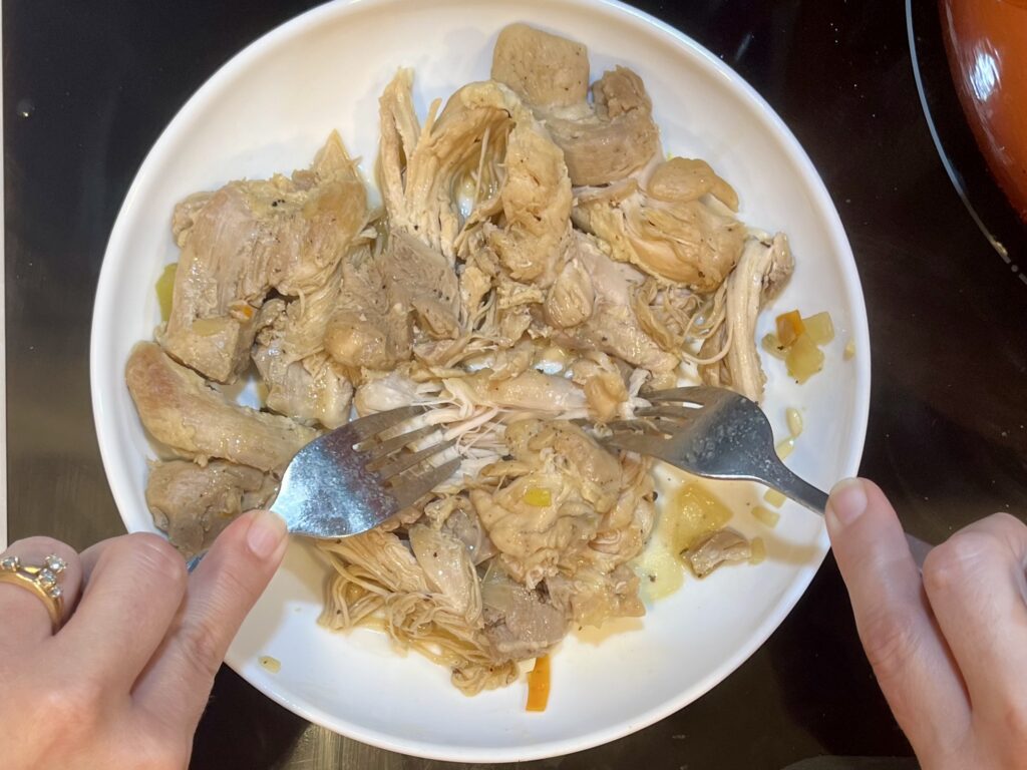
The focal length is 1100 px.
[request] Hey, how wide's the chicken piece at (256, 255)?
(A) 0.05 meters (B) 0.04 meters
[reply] A
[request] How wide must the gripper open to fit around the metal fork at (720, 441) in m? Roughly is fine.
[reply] 0.03 meters.
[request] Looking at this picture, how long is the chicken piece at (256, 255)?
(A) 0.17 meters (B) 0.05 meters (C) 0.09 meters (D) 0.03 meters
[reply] C
